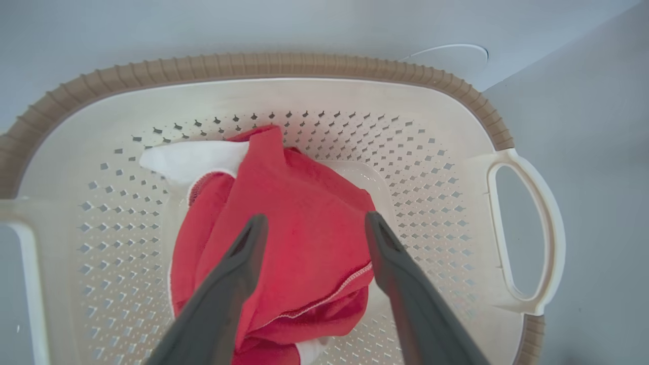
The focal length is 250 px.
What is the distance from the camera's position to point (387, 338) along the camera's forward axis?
0.237m

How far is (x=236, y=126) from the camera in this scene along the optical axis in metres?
0.196

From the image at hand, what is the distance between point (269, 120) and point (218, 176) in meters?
0.060

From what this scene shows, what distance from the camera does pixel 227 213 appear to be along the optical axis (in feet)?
0.528

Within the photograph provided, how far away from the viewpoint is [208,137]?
0.652ft

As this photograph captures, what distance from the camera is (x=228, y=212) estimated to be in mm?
161

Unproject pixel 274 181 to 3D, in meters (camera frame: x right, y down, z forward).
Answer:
(-0.035, -0.008, 0.173)

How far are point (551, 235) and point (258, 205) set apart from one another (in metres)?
0.191

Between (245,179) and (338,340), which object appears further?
(338,340)

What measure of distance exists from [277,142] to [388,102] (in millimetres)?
90

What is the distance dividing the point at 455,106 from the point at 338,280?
15.4cm

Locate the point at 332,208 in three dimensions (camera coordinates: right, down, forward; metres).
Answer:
(0.006, 0.012, 0.188)

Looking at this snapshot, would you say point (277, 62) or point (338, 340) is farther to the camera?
point (338, 340)

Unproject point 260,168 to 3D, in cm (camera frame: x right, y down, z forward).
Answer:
(-4.4, -1.7, 17.2)

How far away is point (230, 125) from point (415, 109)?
14.5 centimetres

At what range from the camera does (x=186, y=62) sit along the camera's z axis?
0.480ft

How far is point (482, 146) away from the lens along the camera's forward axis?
0.623 feet

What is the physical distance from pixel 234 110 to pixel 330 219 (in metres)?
0.109

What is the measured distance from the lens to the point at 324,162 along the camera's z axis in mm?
288

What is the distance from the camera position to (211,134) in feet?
0.648

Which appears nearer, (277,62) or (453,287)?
(277,62)
